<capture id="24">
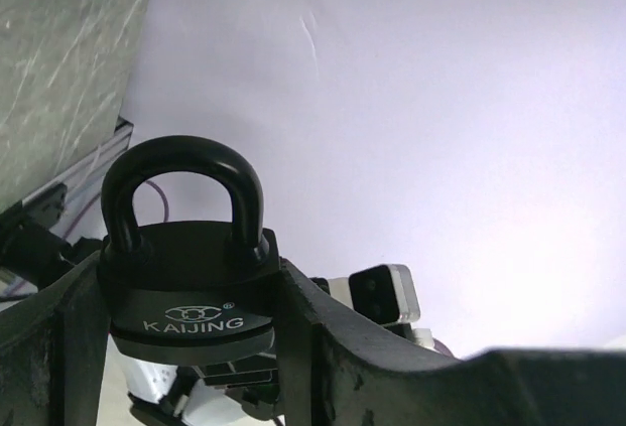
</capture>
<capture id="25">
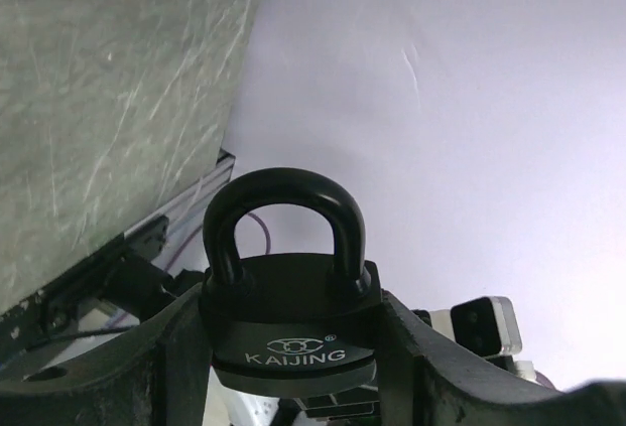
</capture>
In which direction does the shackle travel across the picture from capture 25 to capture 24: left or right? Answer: Left
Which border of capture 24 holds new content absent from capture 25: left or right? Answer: Right
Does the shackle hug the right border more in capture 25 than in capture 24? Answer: Yes
